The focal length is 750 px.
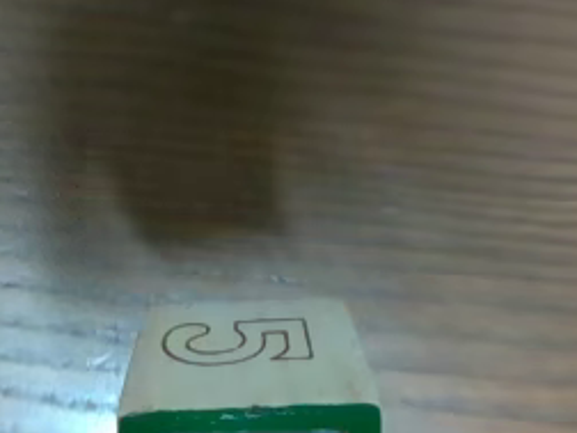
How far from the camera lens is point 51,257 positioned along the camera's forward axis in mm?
148

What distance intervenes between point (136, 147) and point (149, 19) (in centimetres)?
2.5

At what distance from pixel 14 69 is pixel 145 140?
29 millimetres

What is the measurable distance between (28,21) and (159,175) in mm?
39

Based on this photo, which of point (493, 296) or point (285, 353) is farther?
point (493, 296)

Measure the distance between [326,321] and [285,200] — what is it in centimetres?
5.5

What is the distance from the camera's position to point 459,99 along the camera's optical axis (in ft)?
0.522

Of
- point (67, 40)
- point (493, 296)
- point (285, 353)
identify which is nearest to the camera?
point (285, 353)

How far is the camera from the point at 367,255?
0.523ft

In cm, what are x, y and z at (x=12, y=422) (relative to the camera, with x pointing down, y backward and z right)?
(4.3, -15.0, -5.8)

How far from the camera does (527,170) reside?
0.537ft

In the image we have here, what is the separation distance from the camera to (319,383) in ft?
0.289

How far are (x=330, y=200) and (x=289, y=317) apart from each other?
0.055 meters

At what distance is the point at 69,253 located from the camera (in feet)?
0.487

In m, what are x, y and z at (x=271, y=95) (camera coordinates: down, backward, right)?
(-0.024, -0.152, -0.004)

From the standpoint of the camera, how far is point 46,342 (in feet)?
0.491

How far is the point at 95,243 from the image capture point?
0.149 meters

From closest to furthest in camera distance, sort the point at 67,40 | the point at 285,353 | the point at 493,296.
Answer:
the point at 285,353 < the point at 67,40 < the point at 493,296

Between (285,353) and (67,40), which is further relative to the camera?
(67,40)

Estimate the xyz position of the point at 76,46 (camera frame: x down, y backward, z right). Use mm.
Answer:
(-33, -144, -42)

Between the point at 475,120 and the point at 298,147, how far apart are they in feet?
0.125

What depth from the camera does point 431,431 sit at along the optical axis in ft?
0.547

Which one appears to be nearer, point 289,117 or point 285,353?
point 285,353
